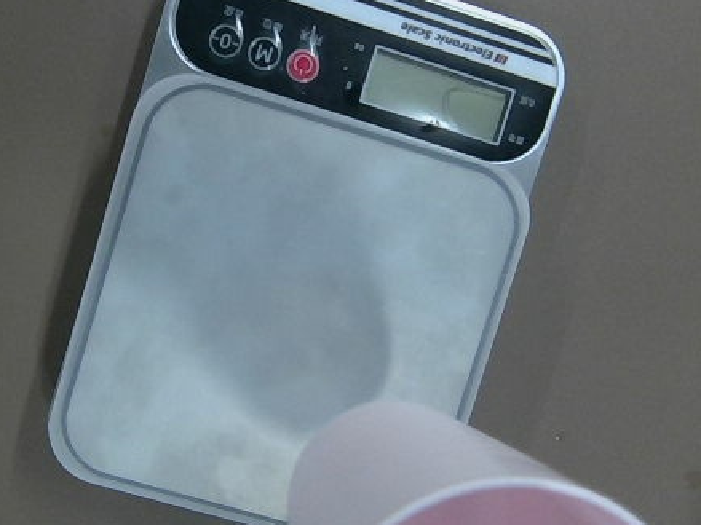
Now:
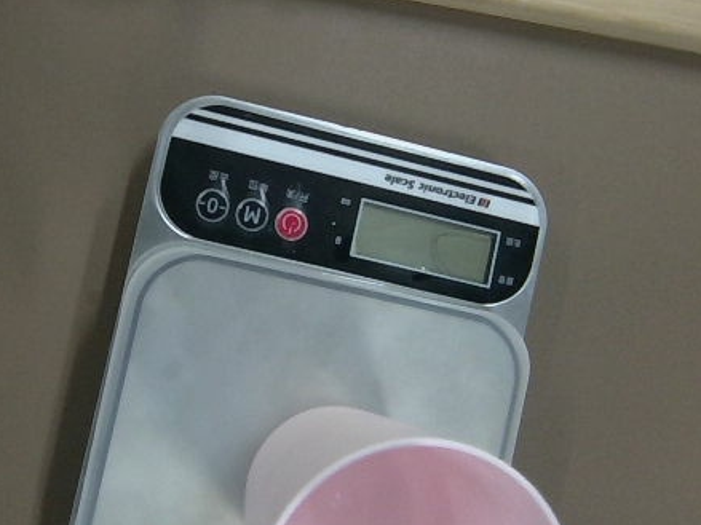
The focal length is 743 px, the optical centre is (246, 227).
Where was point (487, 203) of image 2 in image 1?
[504, 60]
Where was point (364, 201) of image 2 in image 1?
[379, 49]
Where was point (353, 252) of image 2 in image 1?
[363, 99]
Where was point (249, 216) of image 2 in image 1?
[261, 54]
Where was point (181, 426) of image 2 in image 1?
[179, 249]
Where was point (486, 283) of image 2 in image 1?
[495, 140]
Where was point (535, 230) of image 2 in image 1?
[551, 91]
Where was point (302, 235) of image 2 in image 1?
[313, 77]
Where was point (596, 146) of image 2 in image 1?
[626, 16]
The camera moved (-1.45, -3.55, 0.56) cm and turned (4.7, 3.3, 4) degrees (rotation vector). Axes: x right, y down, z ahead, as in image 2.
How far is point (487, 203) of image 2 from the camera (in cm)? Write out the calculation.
In image 1: (504, 60)
Lens distortion: small
Corrected for the turn = (504, 60) rotated by (-4.7, -3.3, -4) degrees = (444, 110)
Shift in y = 110 − 203 = -93 px
Pixels from centre = 110 − 227 = -117 px
Depth = (focal length × move down − pixels from centre × move ahead) ÷ shift = (743 × (-3.55) − (-117) × 0.56) ÷ (-93) = (-2637.65 − (-65.52)) ÷ (-93) = -2572.13 ÷ (-93) = 27.7 cm
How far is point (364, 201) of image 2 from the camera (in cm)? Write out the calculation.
In image 1: (379, 49)
Lens distortion: small
Corrected for the turn = (379, 49) rotated by (-4.7, -3.3, -4) degrees = (323, 106)
Shift in y = 106 − 201 = -95 px
Pixels from centre = 106 − 227 = -121 px
Depth = (focal length × move down − pixels from centre × move ahead) ÷ shift = (743 × (-3.55) − (-121) × 0.56) ÷ (-95) = (-2637.65 − (-67.76)) ÷ (-95) = -2569.89 ÷ (-95) = 27.1 cm
